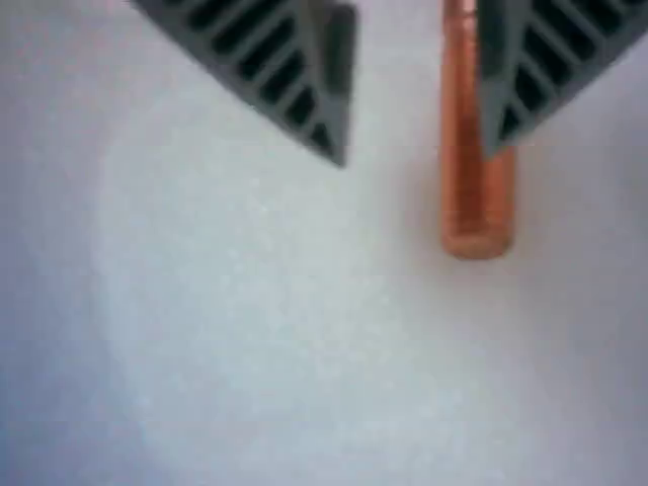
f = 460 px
### What's the camera's distance to the surface at (x=535, y=187)?
The surface at (x=535, y=187) sits about 13.4 cm away.

